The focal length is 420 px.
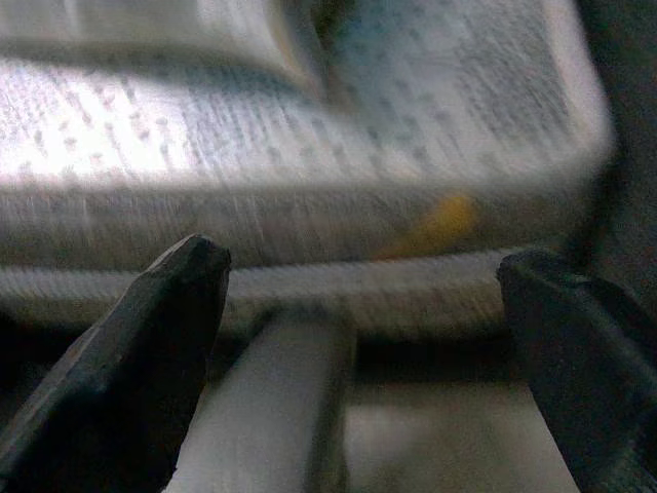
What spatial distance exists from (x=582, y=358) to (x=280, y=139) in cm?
18.9

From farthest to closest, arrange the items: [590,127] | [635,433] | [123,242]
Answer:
1. [123,242]
2. [590,127]
3. [635,433]

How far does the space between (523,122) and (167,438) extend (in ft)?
0.691

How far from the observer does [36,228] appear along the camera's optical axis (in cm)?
23.8

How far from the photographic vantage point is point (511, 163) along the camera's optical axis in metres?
0.202

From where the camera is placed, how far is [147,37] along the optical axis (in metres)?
0.214

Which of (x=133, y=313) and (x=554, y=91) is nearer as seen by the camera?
(x=133, y=313)

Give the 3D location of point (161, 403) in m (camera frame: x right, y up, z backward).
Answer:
(-0.027, -0.025, -0.066)

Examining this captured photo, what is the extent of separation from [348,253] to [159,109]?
143mm

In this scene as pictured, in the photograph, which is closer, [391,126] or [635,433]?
[635,433]

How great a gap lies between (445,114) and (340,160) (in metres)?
0.061

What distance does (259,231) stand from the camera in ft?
0.725

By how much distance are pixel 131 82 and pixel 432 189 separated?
0.199 meters

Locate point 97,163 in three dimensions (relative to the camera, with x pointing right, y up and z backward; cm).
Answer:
(-13.3, 4.6, -23.7)

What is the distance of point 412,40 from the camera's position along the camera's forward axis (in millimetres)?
246

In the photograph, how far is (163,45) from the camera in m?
0.220

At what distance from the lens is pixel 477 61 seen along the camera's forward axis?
0.233 metres

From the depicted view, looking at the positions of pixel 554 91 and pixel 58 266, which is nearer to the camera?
pixel 554 91

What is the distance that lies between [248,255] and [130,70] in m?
0.148

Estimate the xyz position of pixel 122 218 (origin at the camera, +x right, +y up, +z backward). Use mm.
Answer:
(-113, 14, -227)

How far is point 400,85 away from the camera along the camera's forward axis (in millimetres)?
232

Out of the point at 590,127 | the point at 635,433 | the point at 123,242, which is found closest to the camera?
the point at 635,433

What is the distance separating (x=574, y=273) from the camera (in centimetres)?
7.7
